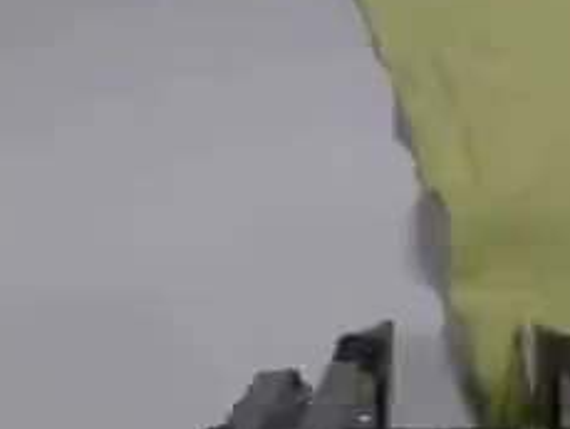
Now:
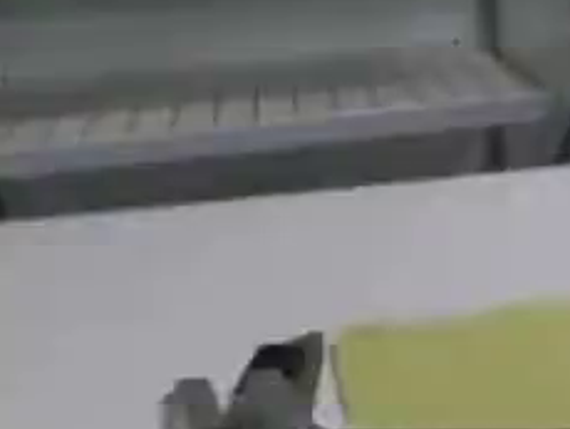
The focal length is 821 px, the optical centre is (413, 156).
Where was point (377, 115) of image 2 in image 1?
out of view
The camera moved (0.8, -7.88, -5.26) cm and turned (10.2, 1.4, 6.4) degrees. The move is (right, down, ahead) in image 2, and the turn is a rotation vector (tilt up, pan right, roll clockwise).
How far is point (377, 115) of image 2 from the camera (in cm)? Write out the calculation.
Match in image 1: out of view, so can't triangulate
Estimated depth: about 114.5 cm
